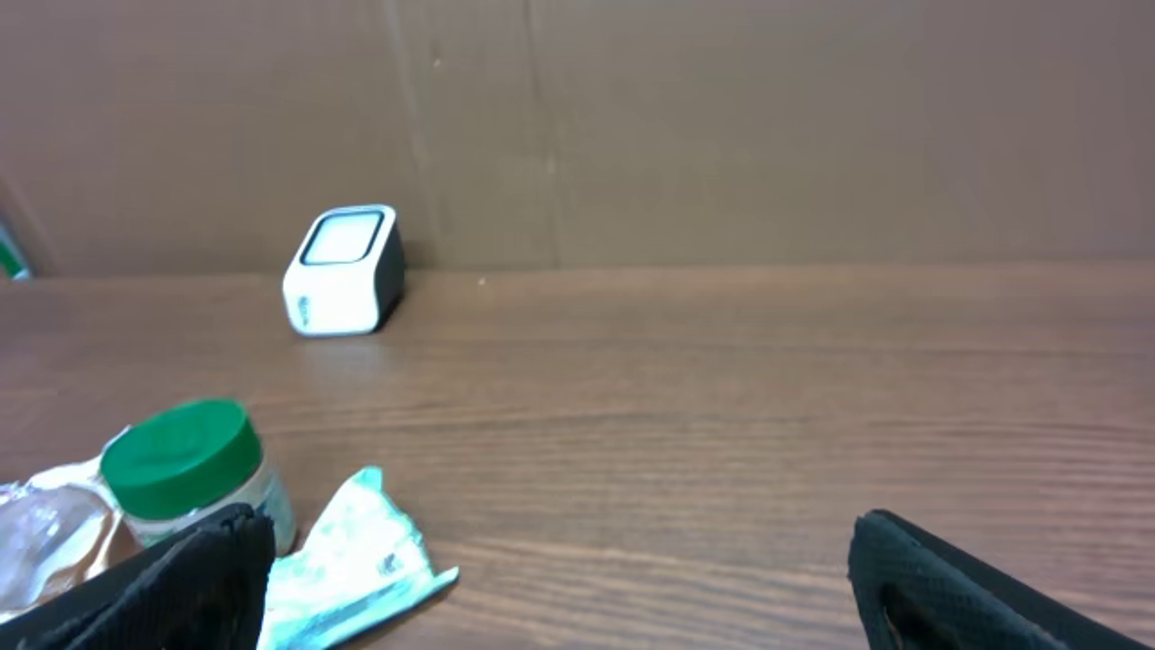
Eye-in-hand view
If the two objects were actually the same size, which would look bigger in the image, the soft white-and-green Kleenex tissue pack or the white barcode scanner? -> the soft white-and-green Kleenex tissue pack
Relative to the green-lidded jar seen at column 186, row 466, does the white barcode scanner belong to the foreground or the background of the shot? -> the background
